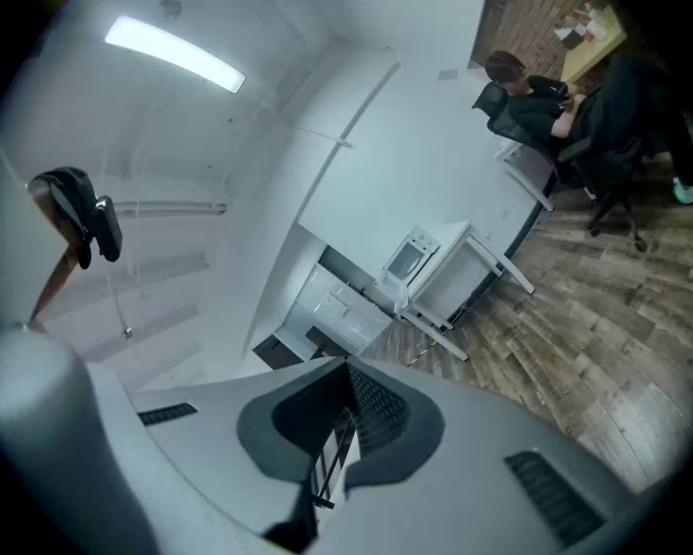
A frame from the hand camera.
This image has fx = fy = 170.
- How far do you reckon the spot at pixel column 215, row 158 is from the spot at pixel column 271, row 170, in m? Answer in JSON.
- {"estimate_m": 0.87}
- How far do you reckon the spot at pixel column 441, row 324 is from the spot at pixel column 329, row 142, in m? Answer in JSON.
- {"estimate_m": 2.46}
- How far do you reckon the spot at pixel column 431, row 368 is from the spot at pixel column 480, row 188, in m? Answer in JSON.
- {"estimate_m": 1.96}
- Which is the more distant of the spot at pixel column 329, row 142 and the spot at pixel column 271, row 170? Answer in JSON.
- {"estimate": "spot at pixel column 271, row 170"}
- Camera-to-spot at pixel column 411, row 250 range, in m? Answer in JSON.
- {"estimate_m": 1.38}
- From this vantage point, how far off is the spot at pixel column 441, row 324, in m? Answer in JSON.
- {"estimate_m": 1.78}
